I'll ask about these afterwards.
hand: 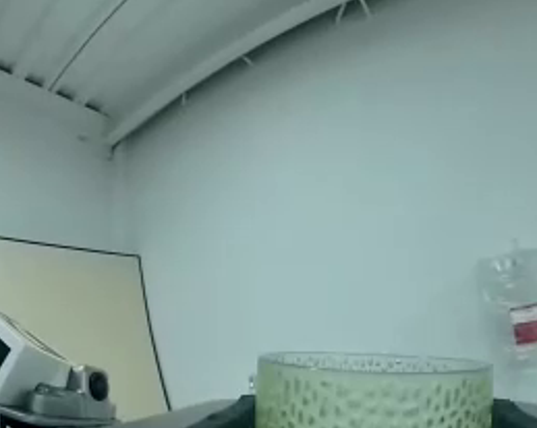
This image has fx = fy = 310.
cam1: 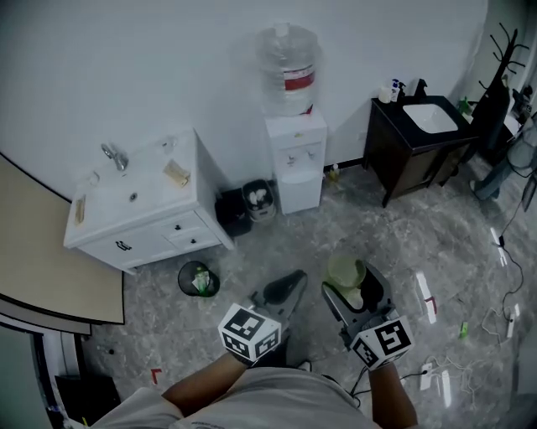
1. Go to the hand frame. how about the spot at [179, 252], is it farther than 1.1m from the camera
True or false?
True
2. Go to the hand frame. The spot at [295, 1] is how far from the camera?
1.46m
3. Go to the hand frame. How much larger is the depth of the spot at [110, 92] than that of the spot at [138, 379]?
0.54m
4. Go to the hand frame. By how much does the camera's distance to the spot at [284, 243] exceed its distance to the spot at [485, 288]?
0.66m
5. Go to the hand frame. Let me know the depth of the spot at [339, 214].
1.23m
